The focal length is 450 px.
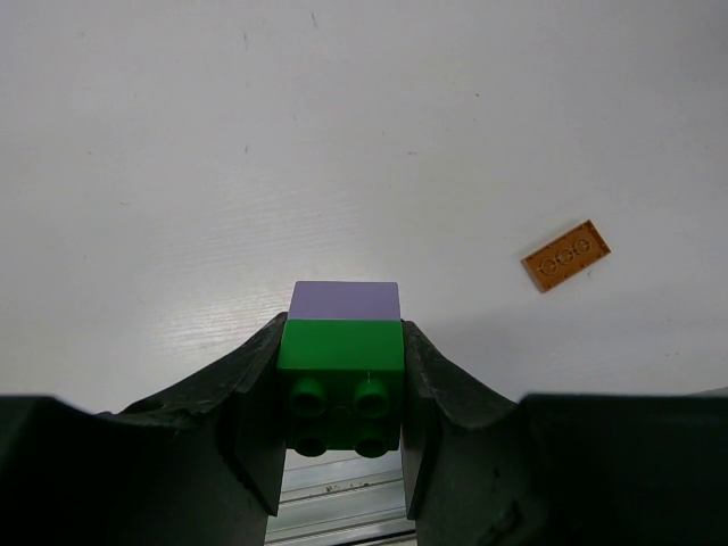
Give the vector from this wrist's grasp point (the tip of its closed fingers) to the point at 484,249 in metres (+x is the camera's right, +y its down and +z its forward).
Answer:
(0.105, -0.039, 0.220)

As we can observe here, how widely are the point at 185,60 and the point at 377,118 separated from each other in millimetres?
181

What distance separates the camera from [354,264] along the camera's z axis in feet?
1.22

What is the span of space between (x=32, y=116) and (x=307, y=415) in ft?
1.45

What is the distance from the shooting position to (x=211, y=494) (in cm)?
6.7

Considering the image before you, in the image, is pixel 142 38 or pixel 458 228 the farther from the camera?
pixel 142 38

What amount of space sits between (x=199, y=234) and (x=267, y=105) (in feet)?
0.42

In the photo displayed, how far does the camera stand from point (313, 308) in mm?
128

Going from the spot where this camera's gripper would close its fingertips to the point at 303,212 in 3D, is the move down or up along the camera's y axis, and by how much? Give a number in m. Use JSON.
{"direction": "up", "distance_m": 0.072}

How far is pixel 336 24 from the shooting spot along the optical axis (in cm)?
39.8

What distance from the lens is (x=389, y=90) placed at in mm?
389

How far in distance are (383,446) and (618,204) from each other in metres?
0.34

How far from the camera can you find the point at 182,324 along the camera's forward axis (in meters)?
0.37

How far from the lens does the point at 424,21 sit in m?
0.40

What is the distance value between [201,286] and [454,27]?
1.035 ft

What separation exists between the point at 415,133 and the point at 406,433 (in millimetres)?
330

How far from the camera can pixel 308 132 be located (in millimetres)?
387

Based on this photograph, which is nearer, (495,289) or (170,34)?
(495,289)

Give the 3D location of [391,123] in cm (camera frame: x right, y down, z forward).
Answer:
(2.4, -13.3, 38.5)

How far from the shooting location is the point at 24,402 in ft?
0.11

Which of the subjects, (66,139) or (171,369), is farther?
(66,139)

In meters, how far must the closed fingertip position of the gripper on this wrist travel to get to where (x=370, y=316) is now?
0.03

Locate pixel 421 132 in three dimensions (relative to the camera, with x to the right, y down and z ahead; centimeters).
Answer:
(4.9, -12.4, 38.3)

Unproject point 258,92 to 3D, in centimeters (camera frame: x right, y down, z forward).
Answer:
(-9.3, -16.3, 39.3)

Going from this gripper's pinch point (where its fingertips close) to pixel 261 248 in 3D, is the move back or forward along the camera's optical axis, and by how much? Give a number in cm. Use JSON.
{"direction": "forward", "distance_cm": 22.7}
